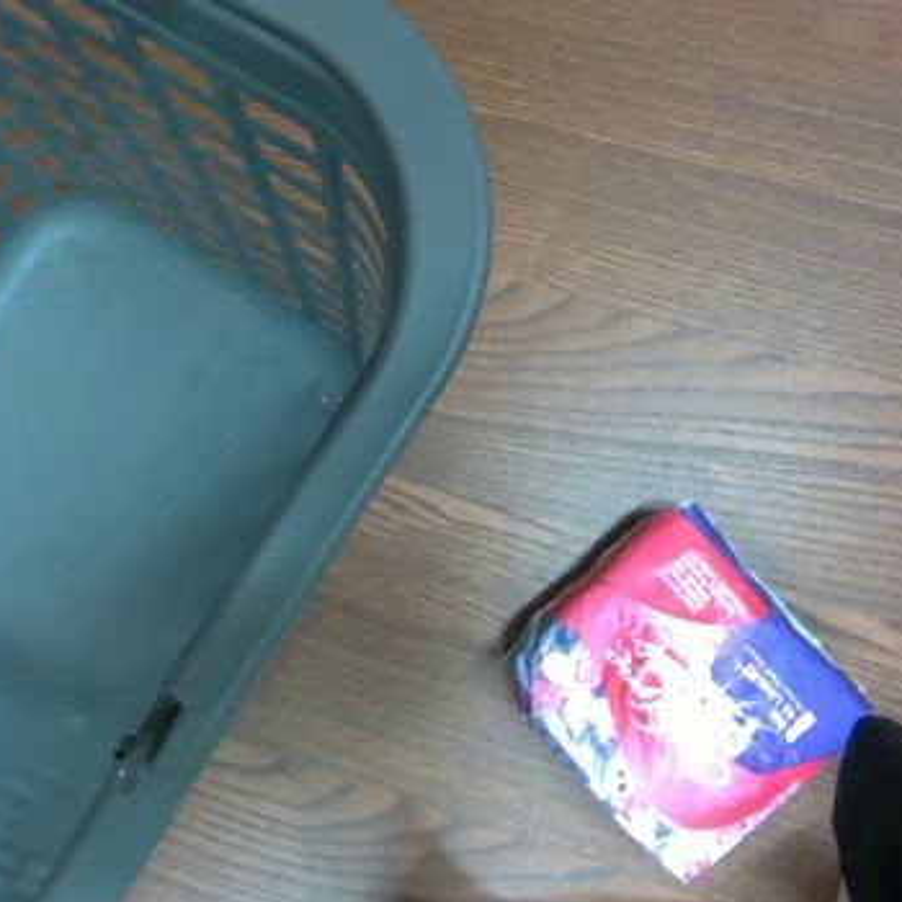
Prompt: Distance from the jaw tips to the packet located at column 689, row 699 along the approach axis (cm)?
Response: 22.1 cm.

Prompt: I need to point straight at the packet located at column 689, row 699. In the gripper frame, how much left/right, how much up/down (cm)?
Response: Right by 13.6 cm; down by 18.7 cm.

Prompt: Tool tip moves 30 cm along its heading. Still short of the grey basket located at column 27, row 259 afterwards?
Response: Yes.

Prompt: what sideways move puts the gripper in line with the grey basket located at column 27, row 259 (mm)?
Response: Left by 197 mm.

